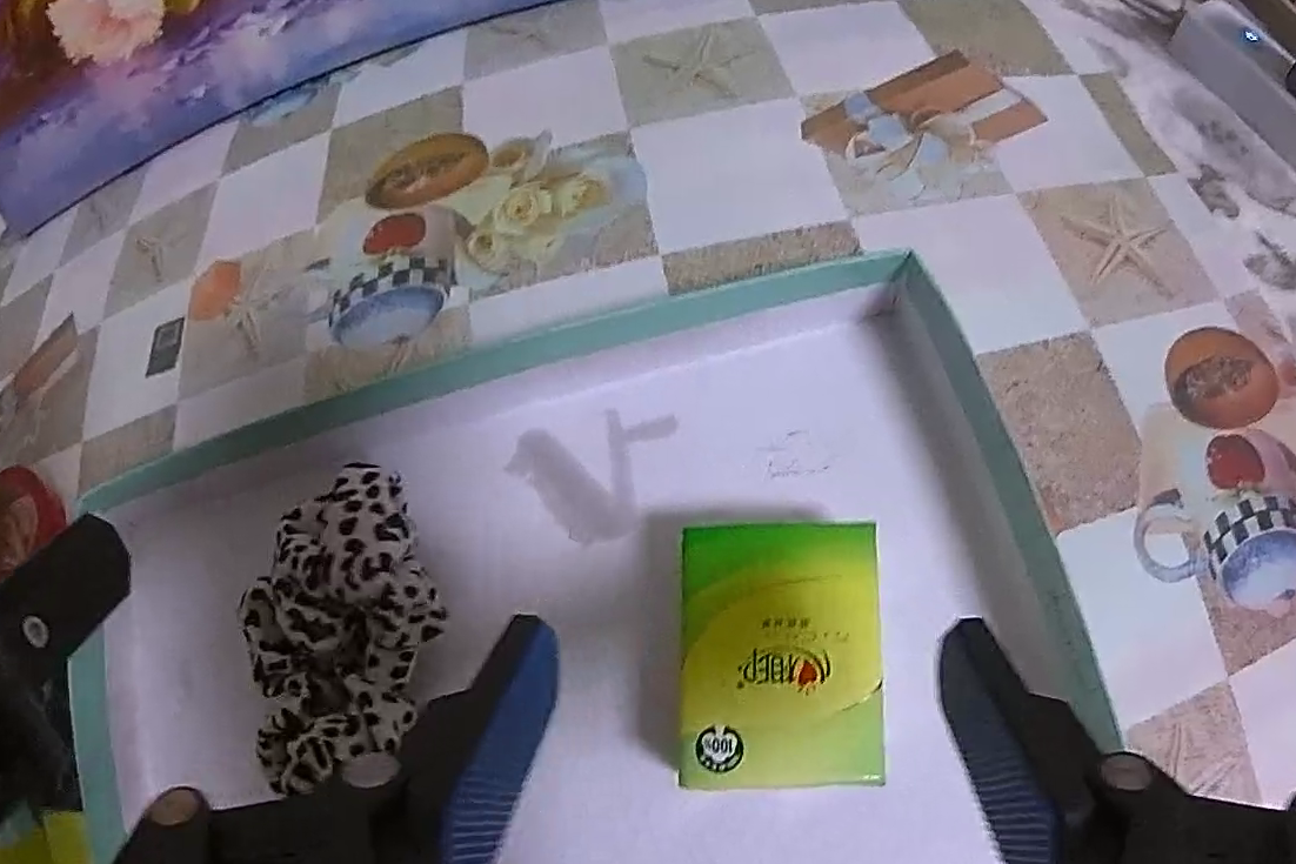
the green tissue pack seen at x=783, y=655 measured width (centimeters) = 5
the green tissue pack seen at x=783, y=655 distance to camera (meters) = 0.16
